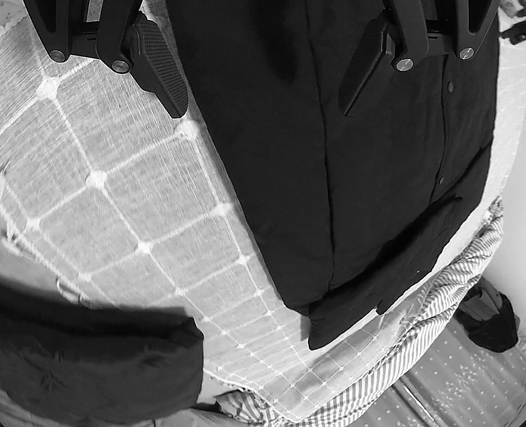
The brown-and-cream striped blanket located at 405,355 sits 66cm from the camera.
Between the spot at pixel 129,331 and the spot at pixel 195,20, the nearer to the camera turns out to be the spot at pixel 195,20.
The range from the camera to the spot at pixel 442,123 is 24cm.
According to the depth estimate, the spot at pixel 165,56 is 7cm from the camera.
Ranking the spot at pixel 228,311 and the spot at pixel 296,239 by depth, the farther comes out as the spot at pixel 228,311.
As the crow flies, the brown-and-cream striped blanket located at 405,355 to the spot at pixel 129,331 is 90cm.
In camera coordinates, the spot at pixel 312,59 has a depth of 12cm.
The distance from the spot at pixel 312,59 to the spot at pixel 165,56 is 9cm.
